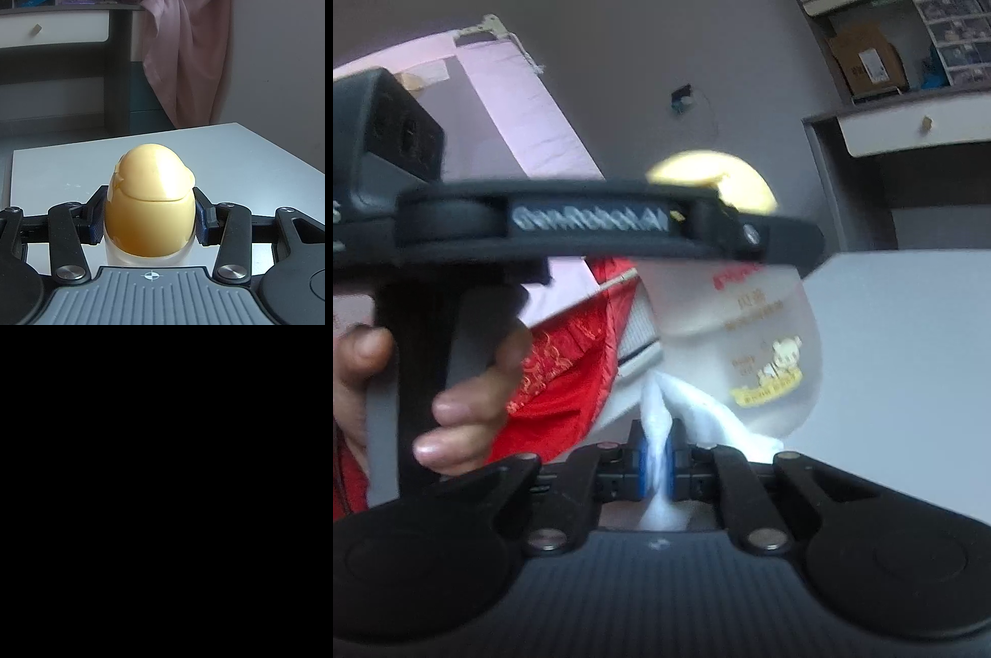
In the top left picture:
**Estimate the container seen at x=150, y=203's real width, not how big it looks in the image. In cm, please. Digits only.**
3.5

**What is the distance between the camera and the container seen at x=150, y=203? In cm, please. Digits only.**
10.0

